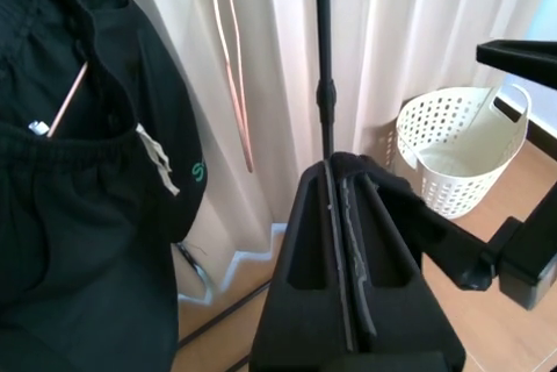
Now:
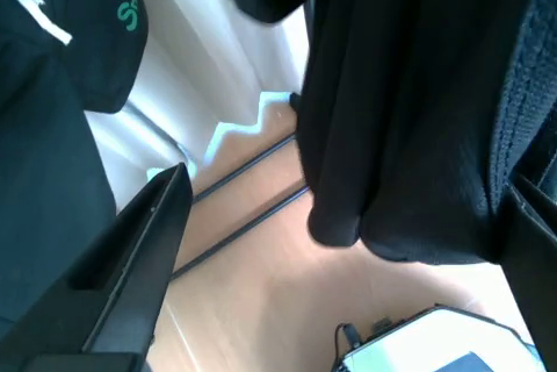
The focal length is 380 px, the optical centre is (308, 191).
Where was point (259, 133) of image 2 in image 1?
[270, 259]
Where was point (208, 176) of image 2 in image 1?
[224, 299]
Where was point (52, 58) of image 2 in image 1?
[160, 206]
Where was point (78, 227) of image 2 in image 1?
[161, 332]
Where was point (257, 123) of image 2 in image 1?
[269, 251]
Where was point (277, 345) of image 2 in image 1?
out of view
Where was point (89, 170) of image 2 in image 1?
[173, 286]
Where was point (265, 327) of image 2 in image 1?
out of view
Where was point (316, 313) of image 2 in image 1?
out of view
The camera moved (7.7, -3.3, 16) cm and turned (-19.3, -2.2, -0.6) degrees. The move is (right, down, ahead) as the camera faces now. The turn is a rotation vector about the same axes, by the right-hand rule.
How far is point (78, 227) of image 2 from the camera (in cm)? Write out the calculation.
Same point in image 1: (161, 332)
Lens distortion: small
With the camera's turn undone = (161, 332) rotated by (19.3, 2.2, 0.6) degrees = (185, 196)
Disparity in x = 185 − 78 = 107 px
Pixels from centre = 185 − 308 = -123 px
Depth = (focal length × move right − pixels from centre × move ahead) ÷ disparity = (380 × 7.7 − (-123) × 16) ÷ 107 = (2926 − (-1968)) ÷ 107 = 4894 ÷ 107 = 45.7 cm
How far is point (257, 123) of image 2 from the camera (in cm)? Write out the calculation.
Same point in image 1: (269, 251)
Lens distortion: small
With the camera's turn undone = (269, 251) rotated by (19.3, 2.2, 0.6) degrees = (284, 121)
Disparity in x = 284 − 257 = 27 px
Pixels from centre = 284 − 308 = -24 px
Depth = (focal length × move right − pixels from centre × move ahead) ÷ disparity = (380 × 7.7 − (-24) × 16) ÷ 27 = (2926 − (-384)) ÷ 27 = 3310 ÷ 27 = 122.6 cm
